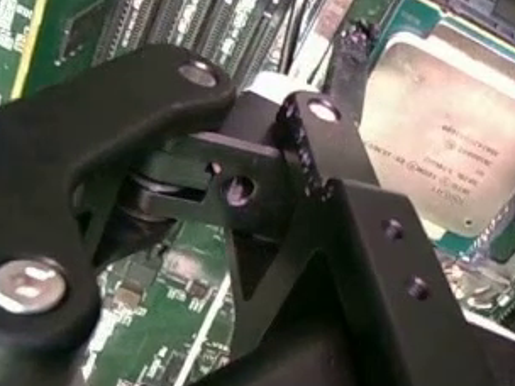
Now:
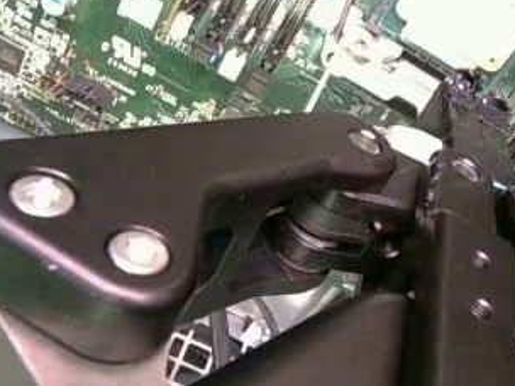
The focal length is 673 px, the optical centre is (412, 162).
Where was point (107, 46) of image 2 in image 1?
out of view
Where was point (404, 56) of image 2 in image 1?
hidden
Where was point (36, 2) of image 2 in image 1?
out of view
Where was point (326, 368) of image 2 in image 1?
on the gripper
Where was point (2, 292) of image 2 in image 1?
on the gripper
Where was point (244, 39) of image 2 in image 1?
hidden
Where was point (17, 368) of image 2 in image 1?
on the gripper
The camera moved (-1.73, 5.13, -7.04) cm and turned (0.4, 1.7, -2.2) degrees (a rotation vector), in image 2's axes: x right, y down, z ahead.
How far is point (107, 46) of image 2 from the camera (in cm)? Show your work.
Match in image 1: out of view, so can't triangulate
Depth ~ 24.2 cm
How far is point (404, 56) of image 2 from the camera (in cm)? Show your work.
Match in image 1: hidden, so can't triangulate
Depth ~ 23.5 cm
